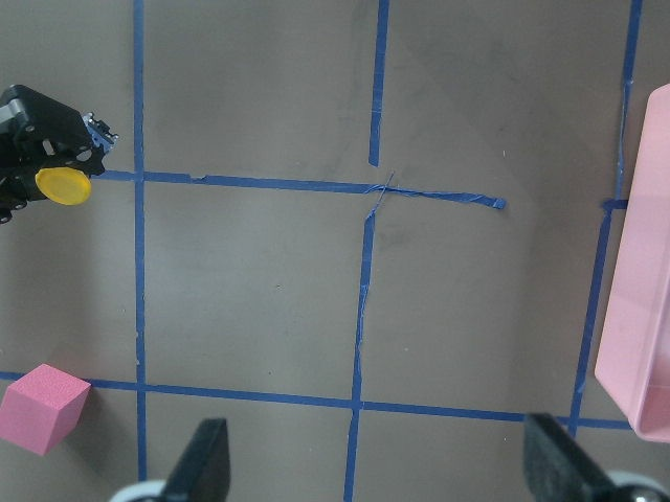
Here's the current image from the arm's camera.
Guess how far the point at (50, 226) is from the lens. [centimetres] 52.2 centimetres
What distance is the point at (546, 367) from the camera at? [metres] 0.516 metres
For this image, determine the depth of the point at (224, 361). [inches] 21.1 inches
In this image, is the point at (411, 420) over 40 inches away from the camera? no
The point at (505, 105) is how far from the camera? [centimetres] 47.2 centimetres
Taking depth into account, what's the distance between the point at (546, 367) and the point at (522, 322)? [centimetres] 5.7 centimetres
